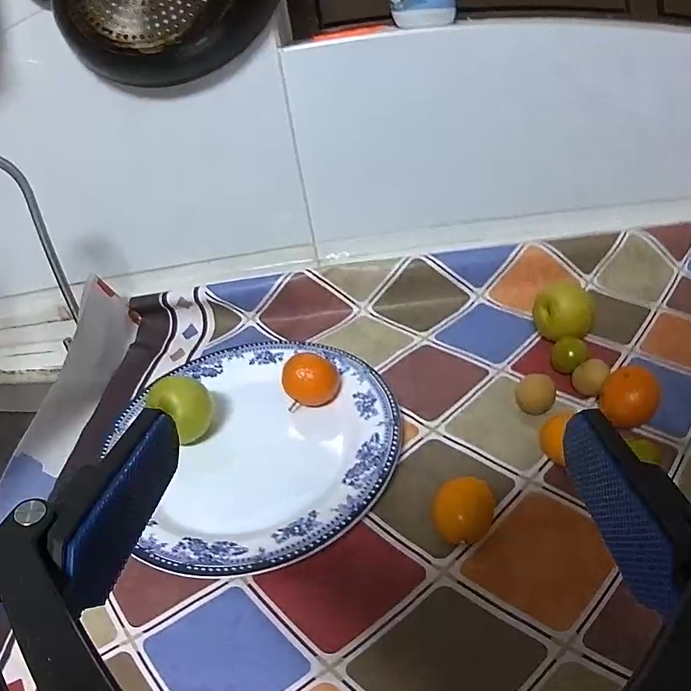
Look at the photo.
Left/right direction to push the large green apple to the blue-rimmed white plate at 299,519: left.
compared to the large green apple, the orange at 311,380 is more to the left in this shot.
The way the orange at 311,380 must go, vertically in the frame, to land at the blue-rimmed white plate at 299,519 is down.
